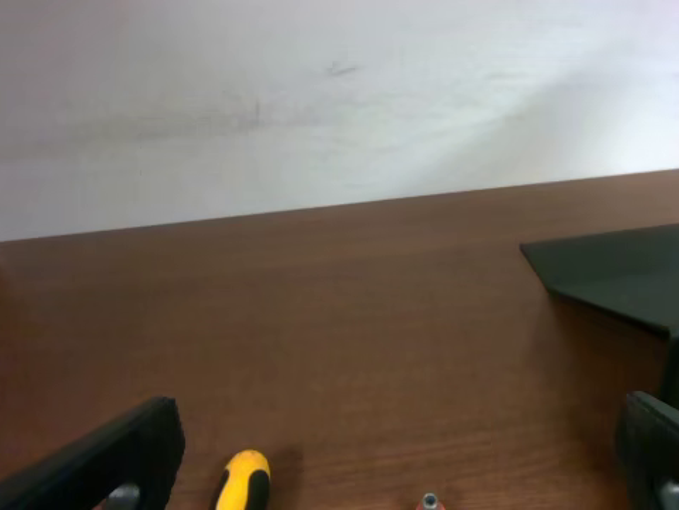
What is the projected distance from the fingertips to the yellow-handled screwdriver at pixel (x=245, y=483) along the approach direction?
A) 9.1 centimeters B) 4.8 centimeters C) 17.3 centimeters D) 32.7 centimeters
A
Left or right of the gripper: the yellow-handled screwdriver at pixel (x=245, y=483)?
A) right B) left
B
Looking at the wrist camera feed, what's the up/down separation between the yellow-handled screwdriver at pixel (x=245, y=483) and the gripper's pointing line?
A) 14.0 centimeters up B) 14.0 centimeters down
B
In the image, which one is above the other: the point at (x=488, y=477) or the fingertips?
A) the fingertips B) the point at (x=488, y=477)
A
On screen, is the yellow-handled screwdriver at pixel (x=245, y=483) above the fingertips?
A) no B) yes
A
